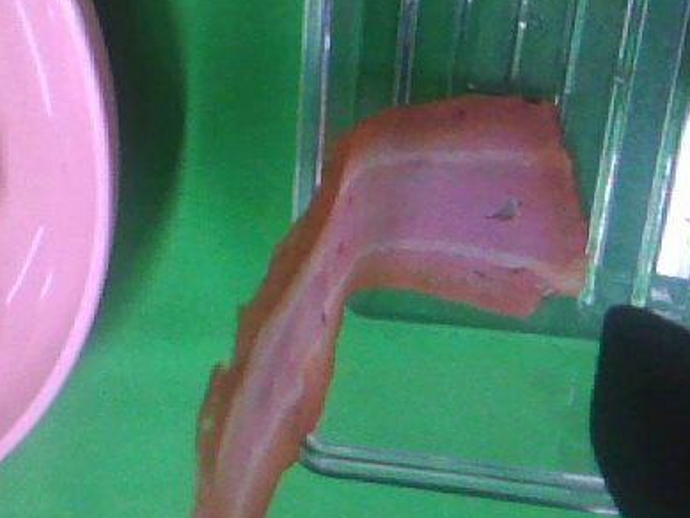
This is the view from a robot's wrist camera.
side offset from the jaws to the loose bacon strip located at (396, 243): right by 33 millimetres
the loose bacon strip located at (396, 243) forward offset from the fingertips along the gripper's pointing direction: 74 millimetres
